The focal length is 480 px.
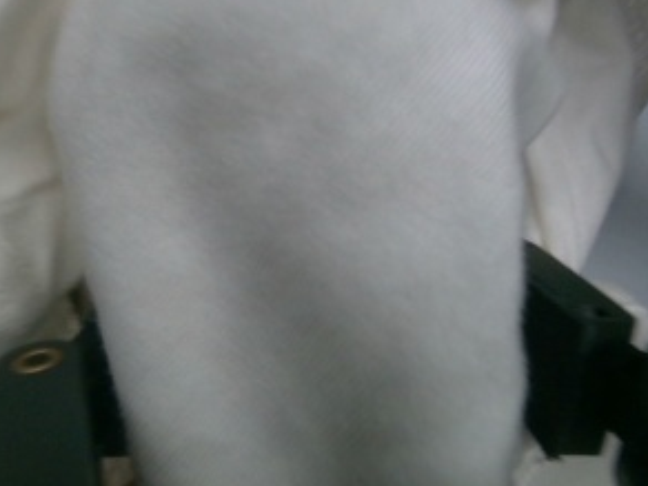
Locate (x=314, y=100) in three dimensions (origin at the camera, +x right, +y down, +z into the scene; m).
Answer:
(-0.002, -0.020, 0.068)

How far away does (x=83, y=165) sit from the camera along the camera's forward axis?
2.68 inches

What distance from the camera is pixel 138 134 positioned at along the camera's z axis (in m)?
0.068

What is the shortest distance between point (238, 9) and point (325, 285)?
41mm

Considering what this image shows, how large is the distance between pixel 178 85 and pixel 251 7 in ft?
0.050

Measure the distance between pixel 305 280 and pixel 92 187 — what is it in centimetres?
3.4

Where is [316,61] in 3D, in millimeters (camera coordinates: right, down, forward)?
(-1, -26, 68)

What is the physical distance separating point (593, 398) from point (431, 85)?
0.168ft

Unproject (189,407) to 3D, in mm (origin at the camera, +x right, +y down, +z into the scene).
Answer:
(-19, 23, 67)

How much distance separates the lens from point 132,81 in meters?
0.068

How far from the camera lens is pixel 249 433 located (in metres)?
0.067

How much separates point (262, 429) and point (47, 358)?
33 mm

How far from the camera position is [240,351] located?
0.222ft

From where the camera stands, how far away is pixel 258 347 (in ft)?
0.223

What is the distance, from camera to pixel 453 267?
0.215 feet

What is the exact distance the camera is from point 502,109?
0.224 feet

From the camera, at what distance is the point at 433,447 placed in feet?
0.217

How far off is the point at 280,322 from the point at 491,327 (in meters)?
0.028
